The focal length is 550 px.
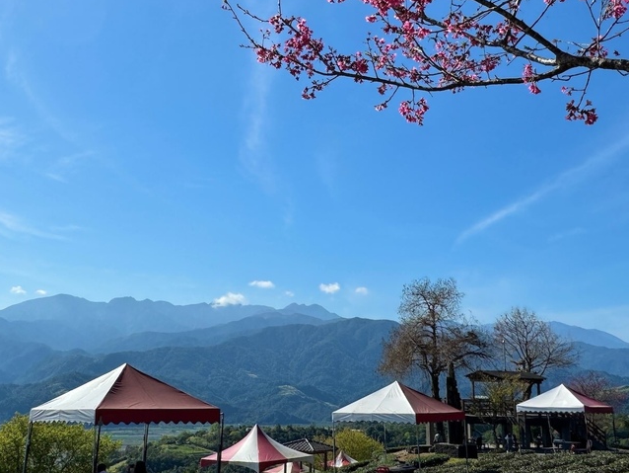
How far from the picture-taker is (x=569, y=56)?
18.7 ft

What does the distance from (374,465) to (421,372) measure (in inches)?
768

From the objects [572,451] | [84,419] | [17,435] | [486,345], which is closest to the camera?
[84,419]

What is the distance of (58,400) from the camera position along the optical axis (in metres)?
13.2

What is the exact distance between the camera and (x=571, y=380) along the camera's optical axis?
273 feet

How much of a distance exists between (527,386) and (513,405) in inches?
215

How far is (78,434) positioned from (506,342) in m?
41.1

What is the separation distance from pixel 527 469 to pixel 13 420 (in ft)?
115

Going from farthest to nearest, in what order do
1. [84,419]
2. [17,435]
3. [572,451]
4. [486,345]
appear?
[486,345] → [17,435] → [572,451] → [84,419]

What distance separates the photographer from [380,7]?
6.94m

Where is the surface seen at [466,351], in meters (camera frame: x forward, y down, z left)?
(42.07, 8.34, -10.96)

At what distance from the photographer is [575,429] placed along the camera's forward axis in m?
39.6

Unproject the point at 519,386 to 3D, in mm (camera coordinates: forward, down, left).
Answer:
(43450, 11161, -15074)

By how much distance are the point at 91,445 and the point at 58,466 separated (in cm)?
260

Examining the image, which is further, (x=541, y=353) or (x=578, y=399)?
(x=541, y=353)

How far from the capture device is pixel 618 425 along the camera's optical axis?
2469 inches

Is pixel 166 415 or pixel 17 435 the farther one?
pixel 17 435

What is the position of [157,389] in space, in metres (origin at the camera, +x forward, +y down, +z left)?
(13.84, 3.90, 4.05)

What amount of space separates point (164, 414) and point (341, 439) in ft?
157

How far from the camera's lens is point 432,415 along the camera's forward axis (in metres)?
19.3

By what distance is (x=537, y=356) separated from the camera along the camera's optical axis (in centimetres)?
5672

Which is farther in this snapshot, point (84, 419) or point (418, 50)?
point (84, 419)

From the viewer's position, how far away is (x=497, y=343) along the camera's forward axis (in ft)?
188
